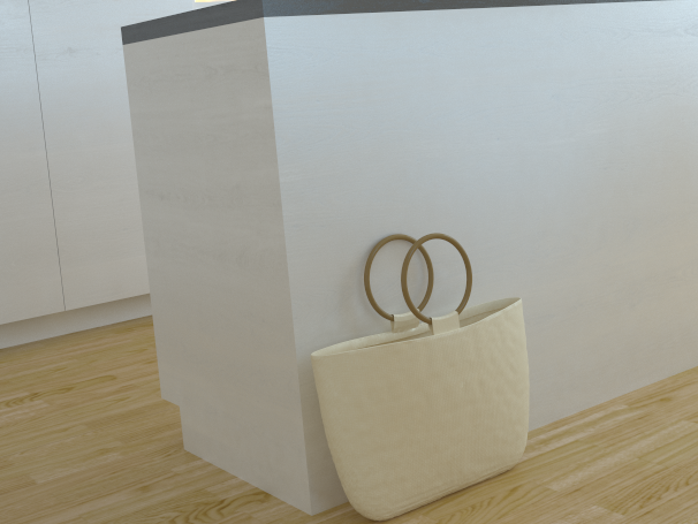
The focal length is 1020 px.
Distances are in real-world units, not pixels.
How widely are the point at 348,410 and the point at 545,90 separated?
85cm

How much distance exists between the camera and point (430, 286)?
2009mm

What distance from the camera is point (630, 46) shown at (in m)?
2.34

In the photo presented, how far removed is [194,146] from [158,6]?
170 centimetres

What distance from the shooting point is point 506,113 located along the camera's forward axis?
212 cm

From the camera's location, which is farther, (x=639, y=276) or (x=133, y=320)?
(x=133, y=320)

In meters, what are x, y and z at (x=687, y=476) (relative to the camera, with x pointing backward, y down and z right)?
(-1.94, 0.40, 0.63)

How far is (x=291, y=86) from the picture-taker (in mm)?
1802

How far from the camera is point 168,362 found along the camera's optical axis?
2313 millimetres

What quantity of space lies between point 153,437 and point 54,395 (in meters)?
0.54

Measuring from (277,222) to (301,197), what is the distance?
63mm

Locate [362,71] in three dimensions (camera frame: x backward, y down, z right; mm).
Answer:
(-1891, -356, 25)

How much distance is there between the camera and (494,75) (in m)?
2.09

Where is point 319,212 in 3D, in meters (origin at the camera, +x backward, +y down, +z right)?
(-1.86, -0.09, -0.05)

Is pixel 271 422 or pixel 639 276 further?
pixel 639 276

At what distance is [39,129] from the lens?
3.35m

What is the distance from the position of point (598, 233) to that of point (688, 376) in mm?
470

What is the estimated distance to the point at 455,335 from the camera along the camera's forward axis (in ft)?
6.20

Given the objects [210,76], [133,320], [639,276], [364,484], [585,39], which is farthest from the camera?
[133,320]

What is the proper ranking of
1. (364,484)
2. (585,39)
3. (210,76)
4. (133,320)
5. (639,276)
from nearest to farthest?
1. (364,484)
2. (210,76)
3. (585,39)
4. (639,276)
5. (133,320)

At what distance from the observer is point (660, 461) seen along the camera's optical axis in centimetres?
202

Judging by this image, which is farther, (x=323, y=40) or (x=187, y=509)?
(x=187, y=509)

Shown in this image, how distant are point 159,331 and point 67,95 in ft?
4.55
